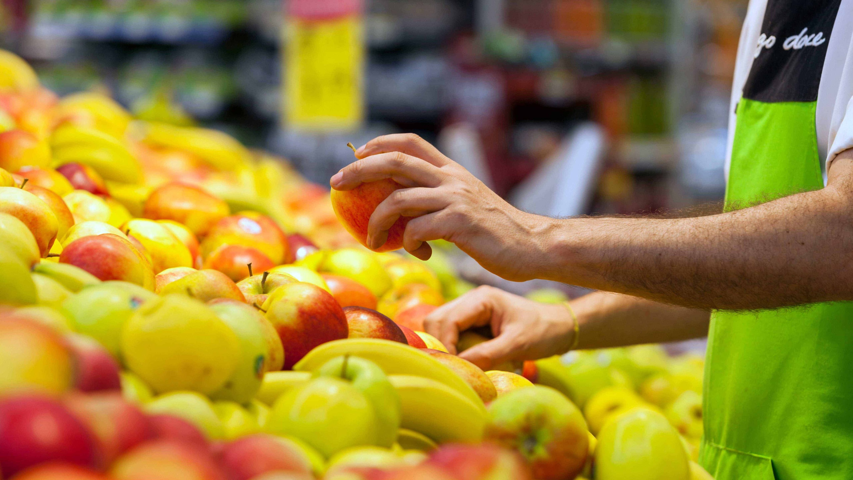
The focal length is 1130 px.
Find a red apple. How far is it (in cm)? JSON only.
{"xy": [480, 462], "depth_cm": 69.3}
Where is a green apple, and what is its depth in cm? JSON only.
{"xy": [325, 416], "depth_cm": 74.6}
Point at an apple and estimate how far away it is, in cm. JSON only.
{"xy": [179, 345], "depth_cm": 76.1}
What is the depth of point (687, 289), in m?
0.980
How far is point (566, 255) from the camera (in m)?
0.989
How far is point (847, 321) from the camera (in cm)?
111.9
